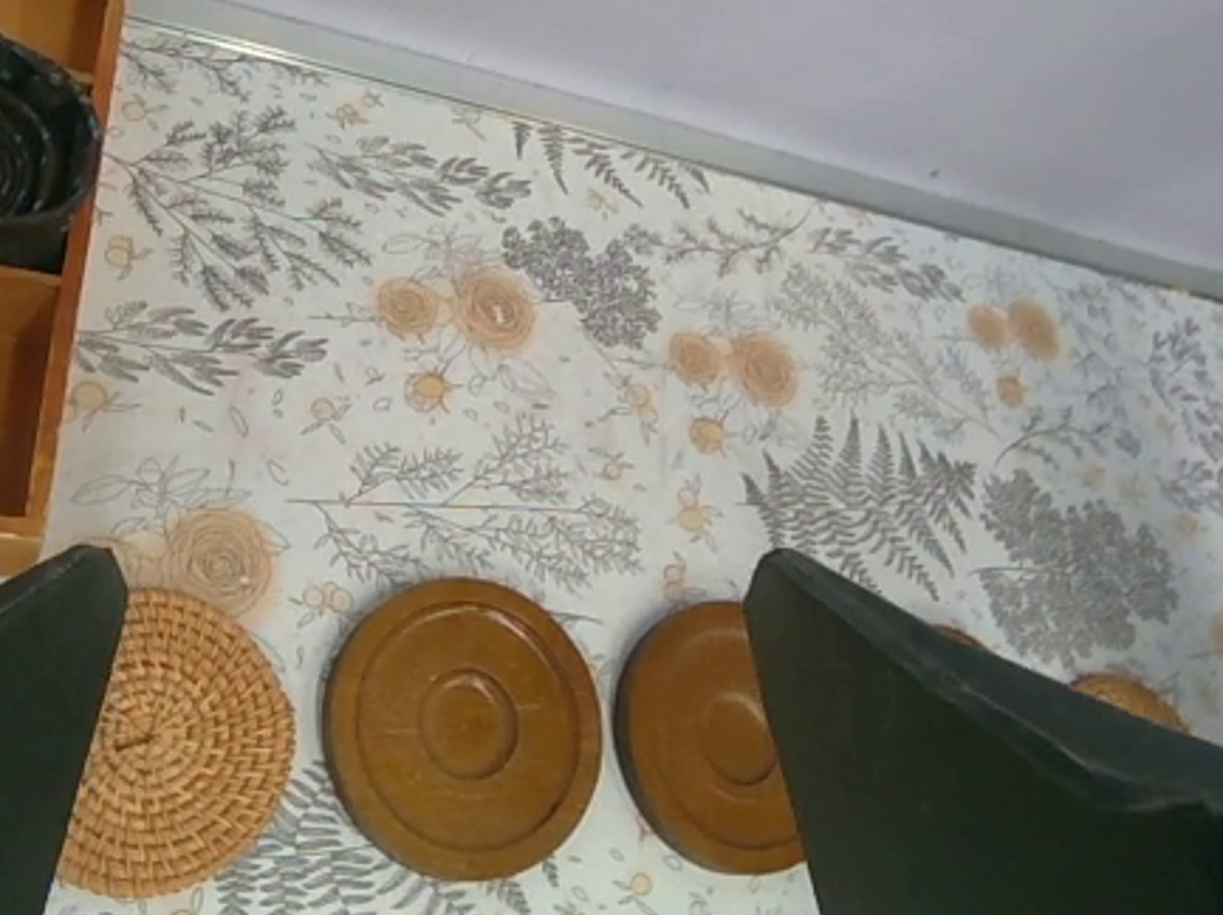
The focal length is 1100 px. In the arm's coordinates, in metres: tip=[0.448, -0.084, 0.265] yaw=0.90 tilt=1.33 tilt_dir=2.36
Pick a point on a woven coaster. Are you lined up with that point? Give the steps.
Woven coaster: at (190, 752)
Going straight down, the gripper lands at: (128, 786)
Error right in the picture ≈ 0.018 m
Error up in the picture ≈ 0.011 m
Picture right, in the arm's axes = (cos(yaw), sin(yaw)) = (cos(0.90), sin(0.90)) = (0.622, 0.783)
Picture up, in the arm's axes = (-sin(yaw), cos(yaw)) = (-0.783, 0.622)
Move = error right × picture right + error up × picture up = 0.018 × (0.622, 0.783) + 0.011 × (-0.783, 0.622) = (0.003, 0.021) m
New position = tip + move = (0.448, -0.084) + (0.003, 0.021) = (0.451, -0.063) m
Distance to move = √(0.003² + 0.021²) = 0.021 m
Lined up (within 0.02 m)? 0.021 ≥ 0.02, so no
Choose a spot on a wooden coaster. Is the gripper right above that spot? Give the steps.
Wooden coaster: at (461, 724)
Going straight down, the gripper lands at: (128, 786)
Error right in the picture ≈ 0.116 m
Error up in the picture ≈ 0.029 m
Picture right, in the arm's axes = (cos(yaw), sin(yaw)) = (cos(0.90), sin(0.90)) = (0.622, 0.783)
Picture up, in the arm's axes = (-sin(yaw), cos(yaw)) = (-0.783, 0.622)
Move = error right × picture right + error up × picture up = 0.116 × (0.622, 0.783) + 0.029 × (-0.783, 0.622) = (0.049, 0.109) m
New position = tip + move = (0.448, -0.084) + (0.049, 0.109) = (0.497, 0.025) m
Distance to move = √(0.049² + 0.109²) = 0.120 m
Lined up (within 0.02 m)? 0.120 ≥ 0.02, so no
